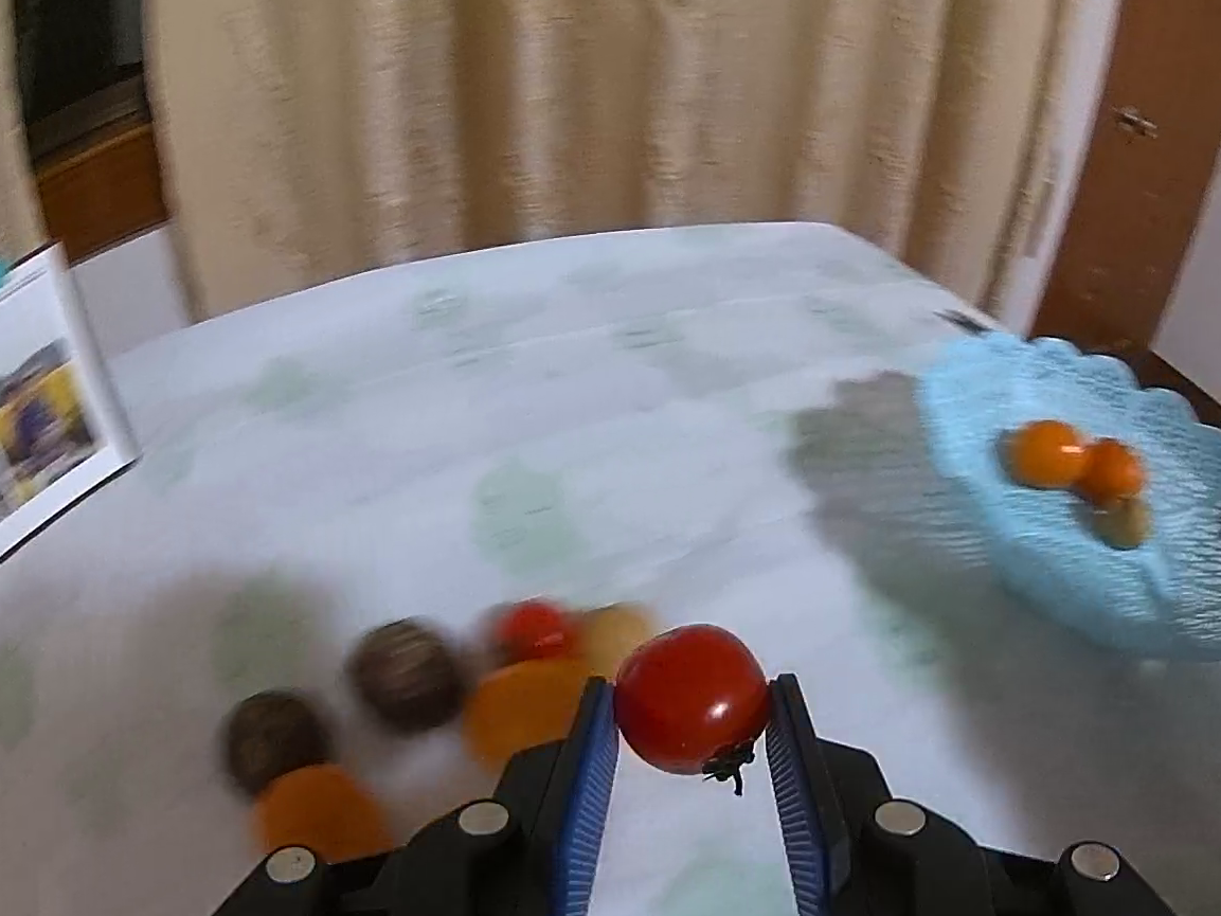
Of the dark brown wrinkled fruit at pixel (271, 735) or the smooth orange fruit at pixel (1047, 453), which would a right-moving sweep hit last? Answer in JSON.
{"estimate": "the smooth orange fruit"}

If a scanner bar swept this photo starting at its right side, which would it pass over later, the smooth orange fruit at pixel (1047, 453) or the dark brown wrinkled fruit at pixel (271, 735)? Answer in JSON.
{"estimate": "the dark brown wrinkled fruit"}

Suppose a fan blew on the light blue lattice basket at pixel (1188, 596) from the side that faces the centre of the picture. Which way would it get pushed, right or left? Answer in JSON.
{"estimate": "right"}

